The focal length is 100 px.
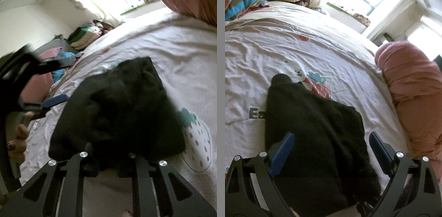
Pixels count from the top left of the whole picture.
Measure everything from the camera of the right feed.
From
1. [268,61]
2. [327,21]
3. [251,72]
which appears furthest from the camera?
[327,21]

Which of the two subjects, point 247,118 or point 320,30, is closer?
point 247,118

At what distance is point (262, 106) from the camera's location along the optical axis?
6.69 inches

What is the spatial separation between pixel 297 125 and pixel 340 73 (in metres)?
0.275

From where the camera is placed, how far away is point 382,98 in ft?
1.490

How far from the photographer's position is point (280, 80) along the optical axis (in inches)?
7.30

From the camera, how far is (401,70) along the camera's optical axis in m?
0.392

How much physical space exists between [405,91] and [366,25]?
2679 mm

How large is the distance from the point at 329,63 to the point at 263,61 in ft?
0.765

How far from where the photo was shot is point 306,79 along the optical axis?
0.841 feet

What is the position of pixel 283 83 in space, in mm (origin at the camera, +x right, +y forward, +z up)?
(-97, 179, 48)

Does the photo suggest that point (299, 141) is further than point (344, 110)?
No

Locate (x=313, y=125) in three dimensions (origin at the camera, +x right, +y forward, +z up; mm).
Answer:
(-33, 165, -28)

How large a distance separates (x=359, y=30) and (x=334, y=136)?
2.942 m

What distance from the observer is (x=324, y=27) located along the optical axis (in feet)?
1.964

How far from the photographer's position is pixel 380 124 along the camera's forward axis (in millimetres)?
345

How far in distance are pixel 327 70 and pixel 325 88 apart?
0.082 meters

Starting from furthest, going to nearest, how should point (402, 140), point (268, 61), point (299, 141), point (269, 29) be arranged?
point (402, 140), point (269, 29), point (268, 61), point (299, 141)

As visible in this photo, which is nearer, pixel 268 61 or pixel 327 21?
pixel 268 61

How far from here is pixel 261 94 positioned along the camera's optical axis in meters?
0.177

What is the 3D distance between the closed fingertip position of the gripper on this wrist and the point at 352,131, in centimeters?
9.1

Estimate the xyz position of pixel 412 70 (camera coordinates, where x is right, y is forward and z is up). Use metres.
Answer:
(0.361, 0.339, 0.171)

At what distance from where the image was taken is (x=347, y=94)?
0.325 m

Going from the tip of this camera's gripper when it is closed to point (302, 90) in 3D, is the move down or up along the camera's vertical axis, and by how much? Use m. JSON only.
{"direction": "up", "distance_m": 0.068}

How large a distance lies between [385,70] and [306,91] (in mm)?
473

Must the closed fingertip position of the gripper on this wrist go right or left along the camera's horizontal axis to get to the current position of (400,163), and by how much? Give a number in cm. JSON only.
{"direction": "right", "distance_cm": 5.5}

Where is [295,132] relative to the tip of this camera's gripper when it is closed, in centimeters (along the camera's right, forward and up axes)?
(-5.4, 1.3, -0.4)
